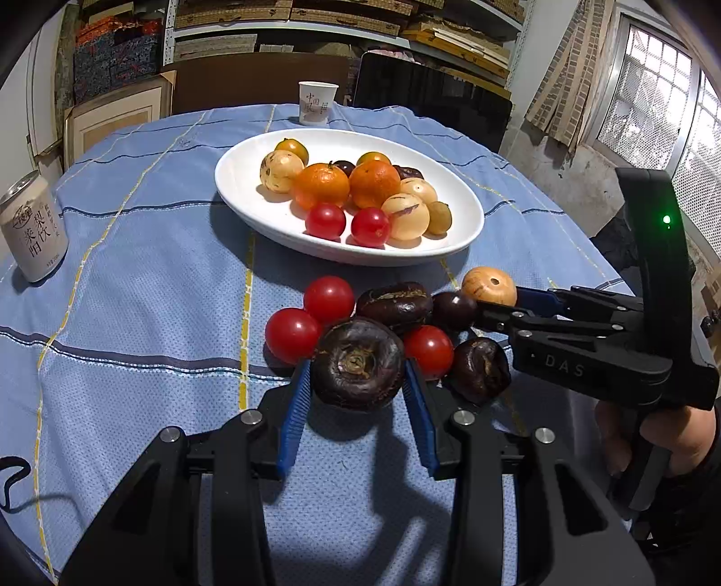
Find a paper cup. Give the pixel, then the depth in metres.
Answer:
(318, 103), 0.399 metres

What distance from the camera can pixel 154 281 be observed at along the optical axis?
0.16 metres

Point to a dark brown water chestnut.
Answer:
[358, 360]

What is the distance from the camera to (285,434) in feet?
0.23

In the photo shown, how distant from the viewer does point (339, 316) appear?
0.15 metres

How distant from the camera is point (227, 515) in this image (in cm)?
4.0

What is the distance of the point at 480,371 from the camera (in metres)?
0.14

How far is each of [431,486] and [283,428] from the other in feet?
0.29

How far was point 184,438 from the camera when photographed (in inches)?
2.48

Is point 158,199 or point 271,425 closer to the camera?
point 271,425

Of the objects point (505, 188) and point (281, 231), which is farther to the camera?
point (505, 188)

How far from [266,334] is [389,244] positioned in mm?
123

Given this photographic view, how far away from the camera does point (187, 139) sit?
335 millimetres

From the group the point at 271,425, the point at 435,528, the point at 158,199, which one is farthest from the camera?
the point at 158,199

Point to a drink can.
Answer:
(34, 227)

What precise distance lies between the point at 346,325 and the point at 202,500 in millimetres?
106

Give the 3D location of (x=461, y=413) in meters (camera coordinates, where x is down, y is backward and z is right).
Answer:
(0.035, -0.075, 0.032)

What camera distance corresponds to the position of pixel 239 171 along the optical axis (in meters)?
0.23

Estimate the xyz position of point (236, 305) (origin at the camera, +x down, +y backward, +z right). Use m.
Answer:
(0.005, -0.160, -0.074)

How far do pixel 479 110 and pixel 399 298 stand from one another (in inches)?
66.23
